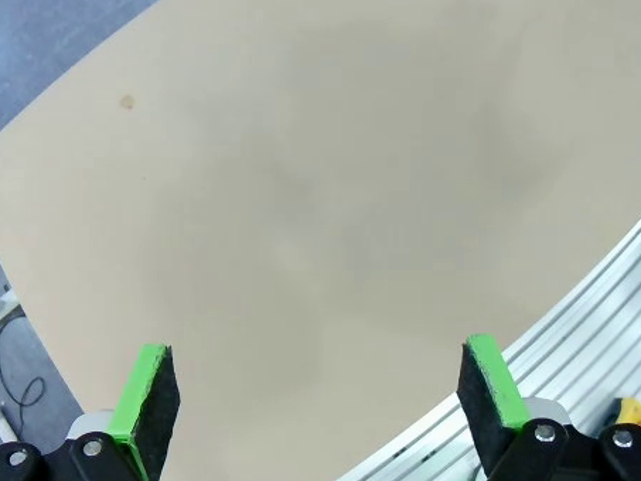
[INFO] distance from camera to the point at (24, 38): 160.4 cm
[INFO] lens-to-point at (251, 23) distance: 58.9 cm
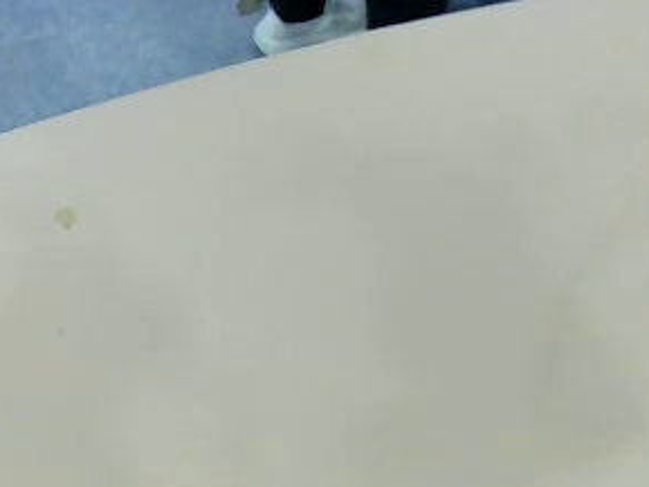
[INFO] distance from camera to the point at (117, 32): 181.8 cm
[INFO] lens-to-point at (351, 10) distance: 179.8 cm
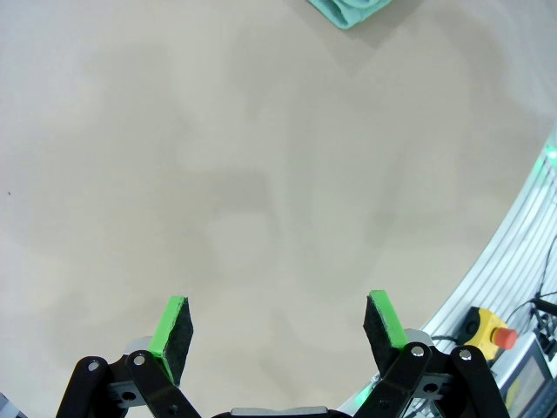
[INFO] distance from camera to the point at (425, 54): 27.8 cm
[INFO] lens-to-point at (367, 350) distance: 29.9 cm
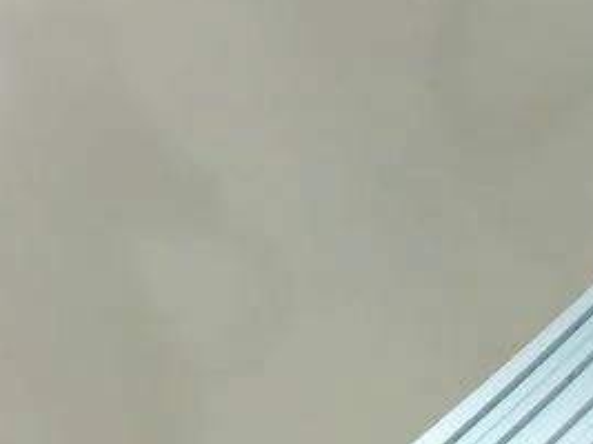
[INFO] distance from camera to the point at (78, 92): 51.7 cm
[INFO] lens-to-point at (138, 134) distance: 51.6 cm
